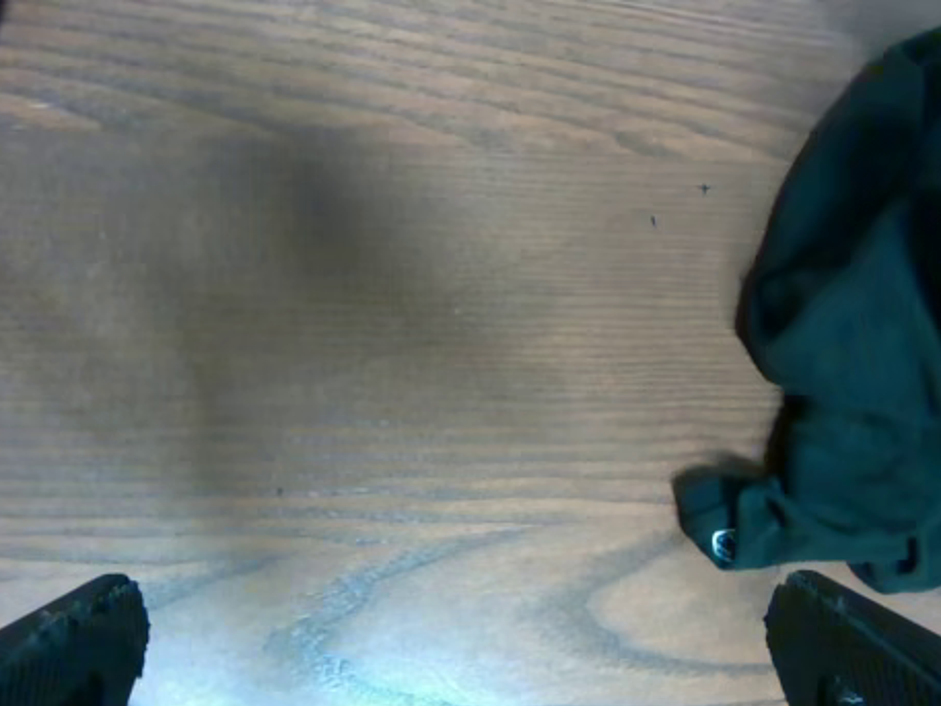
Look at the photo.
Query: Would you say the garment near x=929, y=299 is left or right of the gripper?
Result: I'm going with right.
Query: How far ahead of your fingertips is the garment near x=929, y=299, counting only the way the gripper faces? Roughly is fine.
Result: Approx. 9 in.
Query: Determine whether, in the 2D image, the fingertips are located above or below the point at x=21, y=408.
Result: In the 2D image, the fingertips are below the point at x=21, y=408.
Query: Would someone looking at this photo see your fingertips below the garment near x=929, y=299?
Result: Yes.
